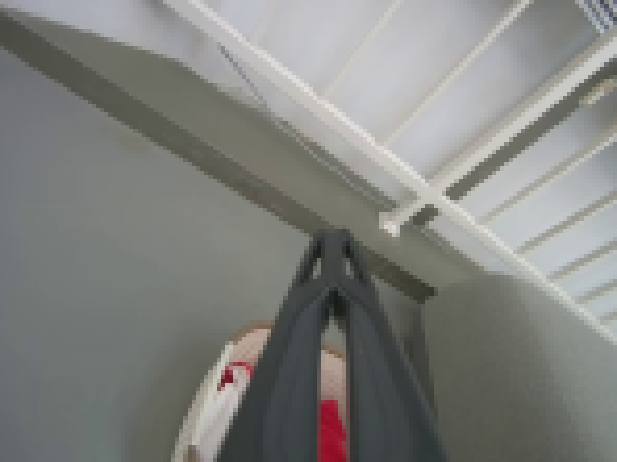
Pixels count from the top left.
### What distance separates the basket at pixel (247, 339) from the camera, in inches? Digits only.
17.2

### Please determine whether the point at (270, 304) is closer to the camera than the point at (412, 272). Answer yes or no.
yes

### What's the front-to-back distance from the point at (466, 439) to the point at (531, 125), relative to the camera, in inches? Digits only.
14.7

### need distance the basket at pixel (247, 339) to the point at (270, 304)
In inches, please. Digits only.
8.0

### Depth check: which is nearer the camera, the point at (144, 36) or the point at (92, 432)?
point at (92, 432)

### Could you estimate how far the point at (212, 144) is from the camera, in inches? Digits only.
27.7

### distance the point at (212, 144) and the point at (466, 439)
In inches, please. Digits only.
29.2

